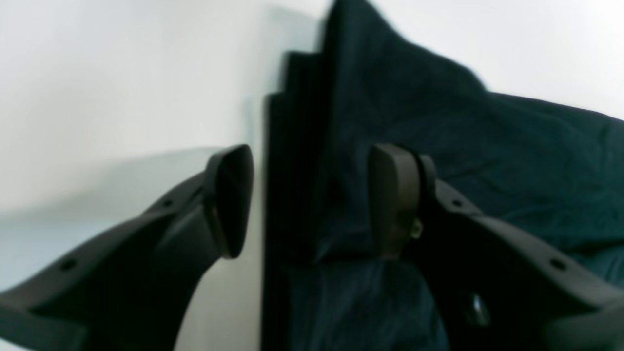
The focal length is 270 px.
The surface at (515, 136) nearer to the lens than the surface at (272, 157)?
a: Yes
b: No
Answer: b
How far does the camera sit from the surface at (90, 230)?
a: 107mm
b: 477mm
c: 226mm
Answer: a
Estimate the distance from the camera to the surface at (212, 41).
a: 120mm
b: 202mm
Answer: a
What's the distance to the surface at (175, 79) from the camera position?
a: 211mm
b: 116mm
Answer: b
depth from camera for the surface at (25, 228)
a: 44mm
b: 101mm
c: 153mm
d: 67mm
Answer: b
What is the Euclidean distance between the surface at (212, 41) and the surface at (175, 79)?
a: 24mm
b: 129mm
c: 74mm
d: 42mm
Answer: a
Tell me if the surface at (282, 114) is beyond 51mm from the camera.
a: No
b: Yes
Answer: b
